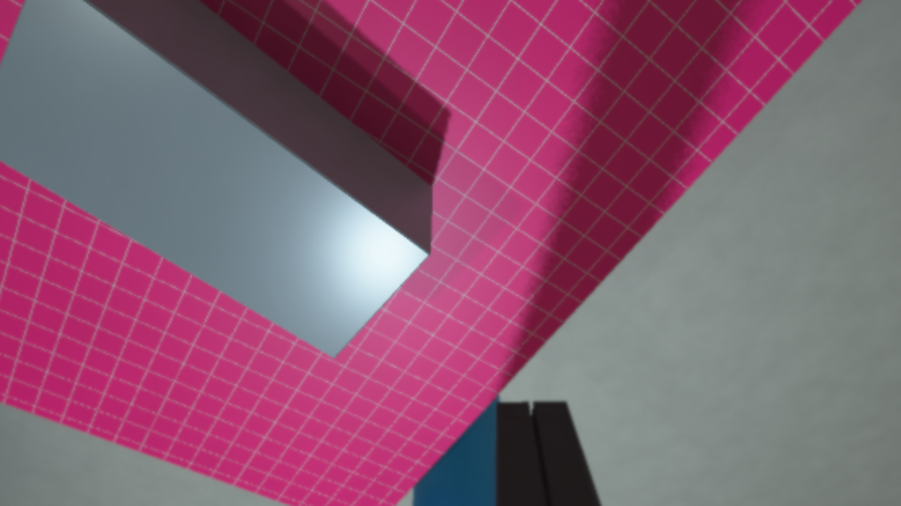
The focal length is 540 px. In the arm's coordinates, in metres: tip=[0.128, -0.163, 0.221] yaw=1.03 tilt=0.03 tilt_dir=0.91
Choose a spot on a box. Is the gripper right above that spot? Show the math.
Box: at (204, 150)
Spot straight below the gripper: (472, 132)
Error right in the picture ≈ -0.104 m
Error up in the picture ≈ 0.017 m, after correcting for the viewing angle (in raw pixels, the point is below the landing spot)
Picture right, in the arm's axes = (cos(yaw), sin(yaw)) = (cos(1.03), sin(1.03)) = (0.515, 0.857)
Picture up, in the arm's axes = (-sin(yaw), cos(yaw)) = (-0.857, 0.515)
Move = error right · picture right + error up · picture up = -0.104 · (0.515, 0.857) + 0.017 · (-0.857, 0.515) = (-0.068, -0.080) m
New position = tip + move = (0.128, -0.163) + (-0.068, -0.080) = (0.060, -0.243) m
Length of the move = √((-0.068)² + (-0.080)²) = 0.105 m
Lined up (within 0.02 m)? 0.105 ≥ 0.02, so no
